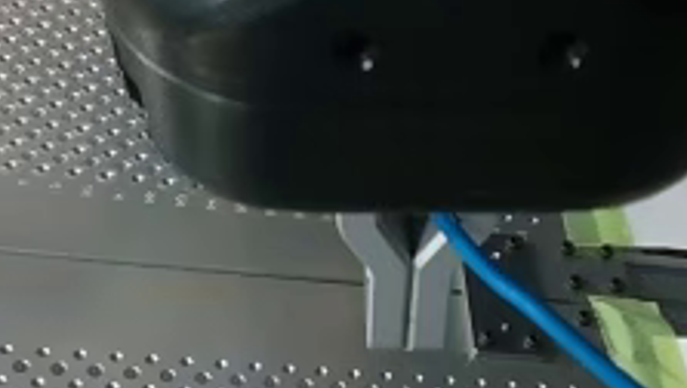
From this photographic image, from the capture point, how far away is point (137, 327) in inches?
21.50

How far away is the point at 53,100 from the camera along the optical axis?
2.150 ft

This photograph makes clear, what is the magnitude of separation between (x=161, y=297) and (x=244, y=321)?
53 millimetres

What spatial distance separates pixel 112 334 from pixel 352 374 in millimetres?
144

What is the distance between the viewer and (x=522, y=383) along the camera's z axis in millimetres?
576

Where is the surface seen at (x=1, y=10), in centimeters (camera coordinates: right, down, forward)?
(-25.2, -13.4, 70.5)

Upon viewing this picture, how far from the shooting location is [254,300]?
1.889 ft

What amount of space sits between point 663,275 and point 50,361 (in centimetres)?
42.4

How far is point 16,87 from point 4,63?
0.027 meters

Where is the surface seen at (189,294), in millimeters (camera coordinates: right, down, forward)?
(-94, 61, 570)

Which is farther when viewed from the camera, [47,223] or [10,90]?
[10,90]

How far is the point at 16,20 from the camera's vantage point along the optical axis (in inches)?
27.63

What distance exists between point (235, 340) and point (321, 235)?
0.106m

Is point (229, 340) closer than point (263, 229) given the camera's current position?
Yes

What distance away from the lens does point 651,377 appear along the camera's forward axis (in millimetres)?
597

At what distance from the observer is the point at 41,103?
0.651 meters

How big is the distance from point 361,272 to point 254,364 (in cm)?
10.4

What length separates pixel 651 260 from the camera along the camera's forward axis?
2.217ft

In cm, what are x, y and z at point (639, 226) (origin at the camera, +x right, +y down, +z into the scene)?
(21.8, 2.4, 69.3)

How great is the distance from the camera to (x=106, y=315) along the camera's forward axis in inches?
21.54
